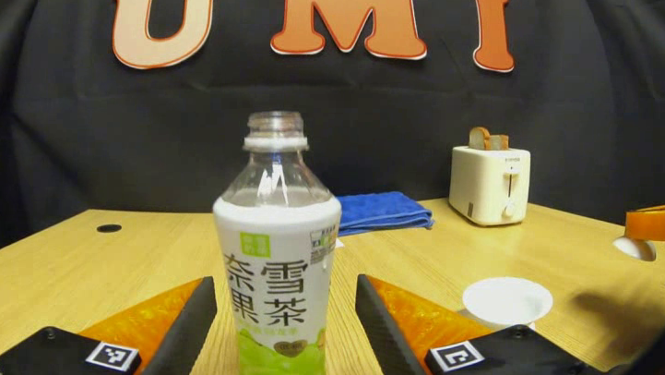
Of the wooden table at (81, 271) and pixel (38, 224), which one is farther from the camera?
Pixel (38, 224).

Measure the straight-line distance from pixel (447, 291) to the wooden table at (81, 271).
About 44.4 cm.

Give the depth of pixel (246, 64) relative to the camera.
About 51.8 cm.

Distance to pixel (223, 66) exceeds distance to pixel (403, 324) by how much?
About 40.3 cm.

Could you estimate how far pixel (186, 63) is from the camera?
About 49.0 cm.

